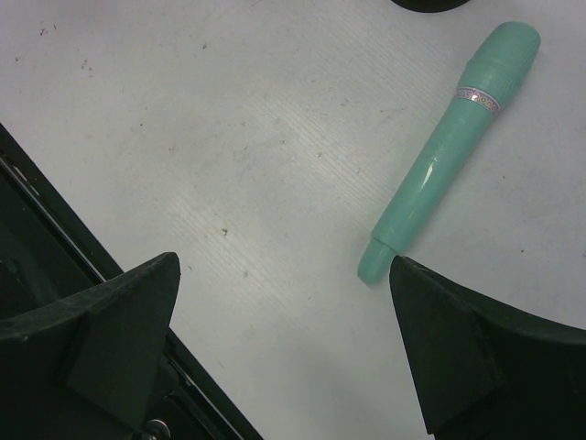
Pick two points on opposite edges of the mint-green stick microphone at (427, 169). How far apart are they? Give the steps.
Real span ≈ 23.1 cm
Edges: (358, 270), (528, 25)
Span in pixels = √((528 - 358)² + (270 - 25)²) = 298 px
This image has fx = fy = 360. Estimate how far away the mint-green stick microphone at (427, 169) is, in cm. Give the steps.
Distance from the camera = focal length · real span / span in pixels = 360 · 23.1 / 298 = 27.9 cm
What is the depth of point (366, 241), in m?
0.32
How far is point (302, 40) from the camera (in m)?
0.34
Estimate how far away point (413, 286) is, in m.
0.12
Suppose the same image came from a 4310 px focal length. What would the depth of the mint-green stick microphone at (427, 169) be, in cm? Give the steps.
Distance from the camera = focal length · real span / span in pixels = 4310 · 23.1 / 298 = 334.1 cm
